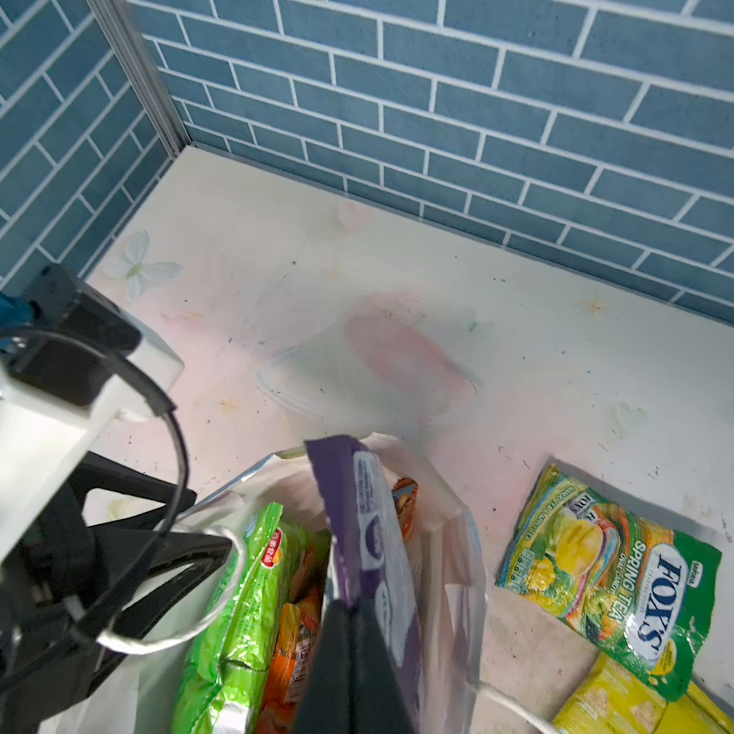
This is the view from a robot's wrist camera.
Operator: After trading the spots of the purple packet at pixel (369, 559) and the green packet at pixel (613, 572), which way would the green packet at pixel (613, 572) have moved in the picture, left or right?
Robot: left
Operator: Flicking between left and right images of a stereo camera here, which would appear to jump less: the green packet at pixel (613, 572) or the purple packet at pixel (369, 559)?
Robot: the green packet
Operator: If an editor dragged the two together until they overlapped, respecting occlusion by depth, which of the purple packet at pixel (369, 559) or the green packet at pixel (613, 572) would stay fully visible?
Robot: the purple packet
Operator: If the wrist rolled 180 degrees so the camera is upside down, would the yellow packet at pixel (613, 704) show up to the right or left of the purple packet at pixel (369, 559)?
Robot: left
